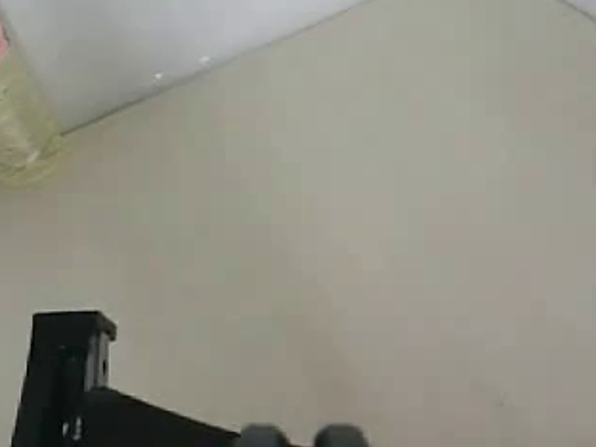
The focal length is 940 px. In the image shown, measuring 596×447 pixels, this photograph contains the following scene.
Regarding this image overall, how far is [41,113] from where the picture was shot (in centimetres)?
74.4

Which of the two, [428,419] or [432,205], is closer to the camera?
[428,419]

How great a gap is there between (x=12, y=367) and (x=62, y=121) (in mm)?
265

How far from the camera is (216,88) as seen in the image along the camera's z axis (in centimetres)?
77.6

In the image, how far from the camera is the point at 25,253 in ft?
2.22

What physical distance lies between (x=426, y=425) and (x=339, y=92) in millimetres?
331

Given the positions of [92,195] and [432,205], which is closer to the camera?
[432,205]

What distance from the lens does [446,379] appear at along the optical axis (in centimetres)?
47.8

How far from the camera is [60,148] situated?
0.77 meters

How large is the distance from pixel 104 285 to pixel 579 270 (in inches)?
11.87

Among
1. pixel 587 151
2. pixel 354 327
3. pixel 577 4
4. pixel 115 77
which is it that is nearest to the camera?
pixel 354 327

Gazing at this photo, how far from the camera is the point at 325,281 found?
56.1 cm

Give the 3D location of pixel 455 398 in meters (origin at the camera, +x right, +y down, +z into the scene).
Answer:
(0.079, 0.087, 0.468)

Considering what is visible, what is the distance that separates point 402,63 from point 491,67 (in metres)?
0.07

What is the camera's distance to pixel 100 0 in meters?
0.74

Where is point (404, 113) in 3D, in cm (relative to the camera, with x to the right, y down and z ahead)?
(7.6, -7.9, 67.5)

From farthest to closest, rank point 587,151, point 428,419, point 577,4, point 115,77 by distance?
1. point 115,77
2. point 577,4
3. point 587,151
4. point 428,419

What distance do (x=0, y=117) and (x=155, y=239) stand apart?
0.17 meters

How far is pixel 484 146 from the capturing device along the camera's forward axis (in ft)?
2.03

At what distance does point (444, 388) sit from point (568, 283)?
0.09 metres

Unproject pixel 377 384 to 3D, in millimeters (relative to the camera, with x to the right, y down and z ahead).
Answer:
(41, 84, 488)

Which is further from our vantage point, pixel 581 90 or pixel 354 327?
pixel 581 90

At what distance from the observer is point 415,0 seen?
0.80 m
